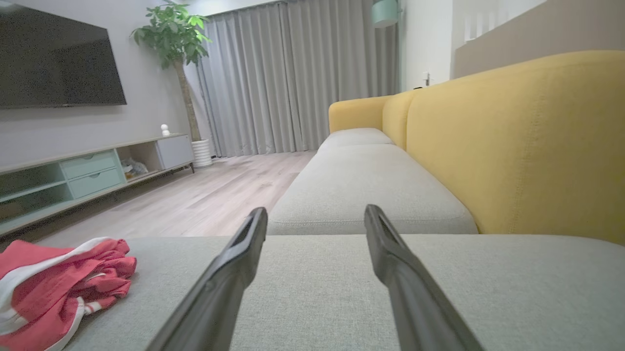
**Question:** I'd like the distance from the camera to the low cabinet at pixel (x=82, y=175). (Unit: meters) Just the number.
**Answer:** 1.77

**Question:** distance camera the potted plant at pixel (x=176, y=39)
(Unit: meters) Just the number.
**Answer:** 2.79

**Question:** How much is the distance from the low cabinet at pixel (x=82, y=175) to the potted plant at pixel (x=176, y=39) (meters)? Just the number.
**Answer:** 1.99

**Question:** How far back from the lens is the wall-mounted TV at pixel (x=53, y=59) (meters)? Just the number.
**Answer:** 1.77

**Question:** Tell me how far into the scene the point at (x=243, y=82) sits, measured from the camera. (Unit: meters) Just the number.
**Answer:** 3.61

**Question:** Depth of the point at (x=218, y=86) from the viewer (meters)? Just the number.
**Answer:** 3.68

